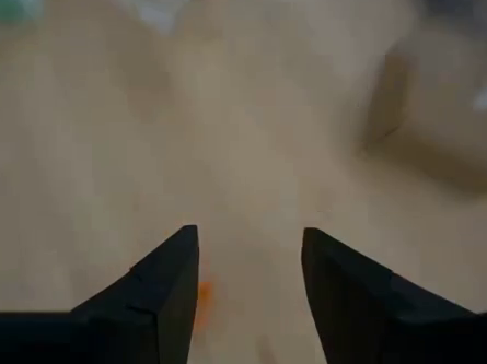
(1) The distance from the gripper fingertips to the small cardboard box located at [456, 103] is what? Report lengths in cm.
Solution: about 24.3 cm
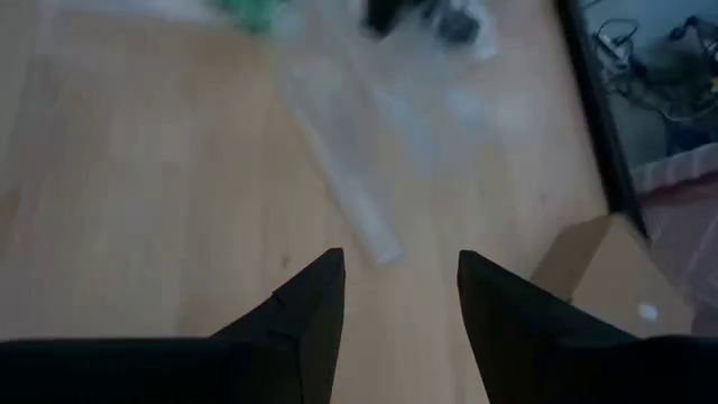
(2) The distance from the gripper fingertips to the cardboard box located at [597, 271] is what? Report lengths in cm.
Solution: about 22.6 cm
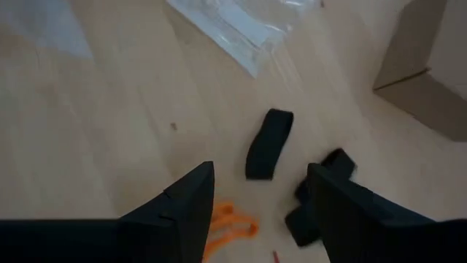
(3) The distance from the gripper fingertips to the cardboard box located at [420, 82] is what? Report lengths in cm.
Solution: about 16.5 cm
